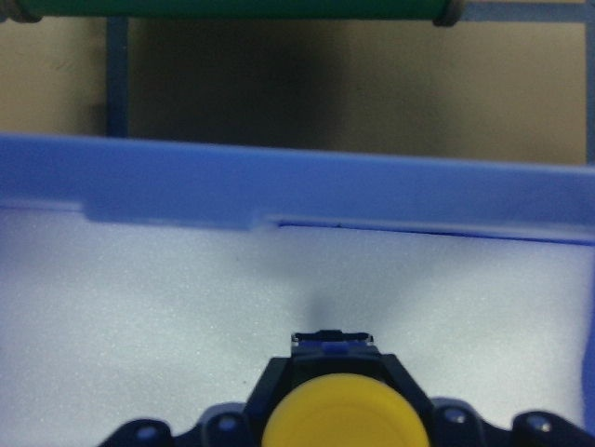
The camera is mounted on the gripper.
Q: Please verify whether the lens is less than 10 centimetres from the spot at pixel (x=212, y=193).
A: Yes
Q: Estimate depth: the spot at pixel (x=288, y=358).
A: ~14.8 centimetres
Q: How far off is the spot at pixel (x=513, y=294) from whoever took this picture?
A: ~19.3 centimetres
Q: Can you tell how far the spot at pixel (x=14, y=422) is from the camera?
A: ~18.9 centimetres
